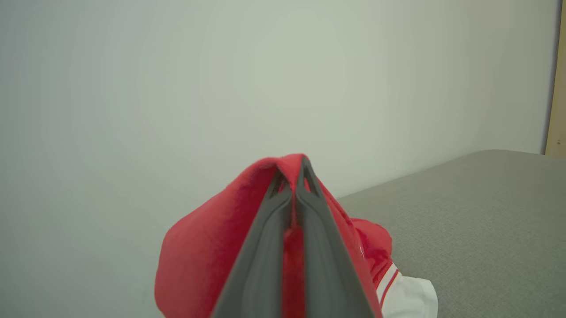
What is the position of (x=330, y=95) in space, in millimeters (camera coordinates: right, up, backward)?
(137, 174, -620)

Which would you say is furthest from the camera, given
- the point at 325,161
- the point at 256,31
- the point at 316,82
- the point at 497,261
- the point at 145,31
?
the point at 325,161

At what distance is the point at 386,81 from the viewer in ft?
2.190

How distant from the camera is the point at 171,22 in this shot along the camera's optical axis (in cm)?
45.6

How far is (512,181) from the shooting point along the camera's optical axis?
503mm

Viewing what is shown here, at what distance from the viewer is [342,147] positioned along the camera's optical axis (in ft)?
2.218

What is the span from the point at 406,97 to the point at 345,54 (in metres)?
0.272

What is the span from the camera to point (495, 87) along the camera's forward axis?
2.609 ft

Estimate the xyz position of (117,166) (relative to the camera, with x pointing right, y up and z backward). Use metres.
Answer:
(-0.373, -0.023, -0.489)

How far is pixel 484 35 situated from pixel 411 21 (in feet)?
1.124

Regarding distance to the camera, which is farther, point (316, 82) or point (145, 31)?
point (316, 82)

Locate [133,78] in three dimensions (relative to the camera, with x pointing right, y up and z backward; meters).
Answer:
(-0.317, 0.166, -0.460)

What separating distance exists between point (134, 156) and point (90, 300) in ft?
1.349

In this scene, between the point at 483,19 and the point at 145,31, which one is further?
the point at 483,19

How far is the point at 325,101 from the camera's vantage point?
2.032ft

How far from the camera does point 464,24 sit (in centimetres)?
71.1

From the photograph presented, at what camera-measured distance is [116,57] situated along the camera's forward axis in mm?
441

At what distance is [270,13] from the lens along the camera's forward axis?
513mm

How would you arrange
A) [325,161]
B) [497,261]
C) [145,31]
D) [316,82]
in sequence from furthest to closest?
[325,161] > [316,82] > [145,31] > [497,261]

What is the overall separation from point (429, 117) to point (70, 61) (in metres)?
1.012

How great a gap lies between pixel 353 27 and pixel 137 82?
558mm

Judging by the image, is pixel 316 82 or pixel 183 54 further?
pixel 316 82

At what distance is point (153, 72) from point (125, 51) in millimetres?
62
